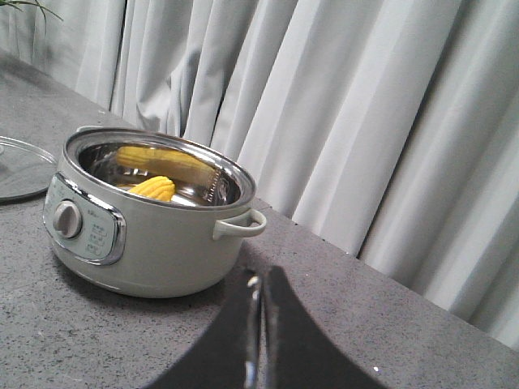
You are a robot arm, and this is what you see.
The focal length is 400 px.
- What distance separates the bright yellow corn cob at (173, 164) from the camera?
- About 0.605 meters from the camera.
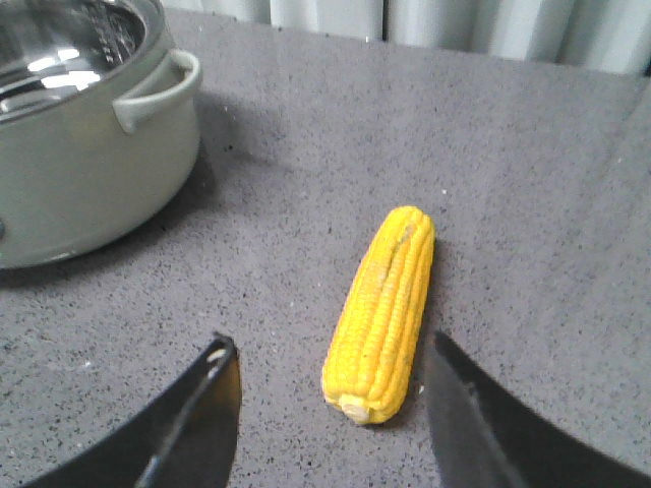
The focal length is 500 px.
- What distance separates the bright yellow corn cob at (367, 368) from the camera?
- About 0.266 meters from the camera.
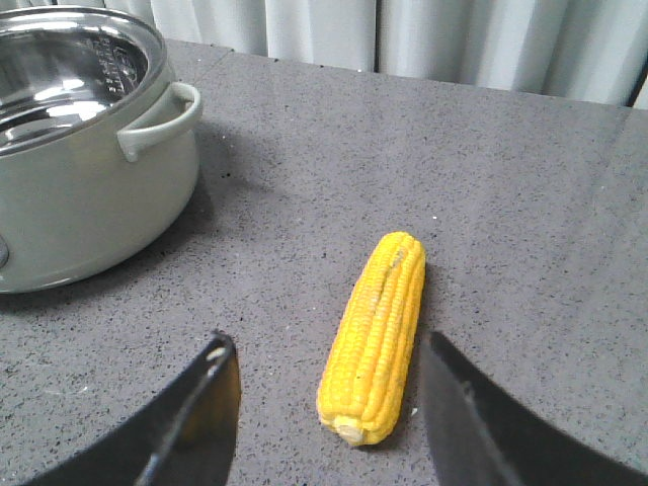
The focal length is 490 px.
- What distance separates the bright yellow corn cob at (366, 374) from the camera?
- About 0.279 meters from the camera.
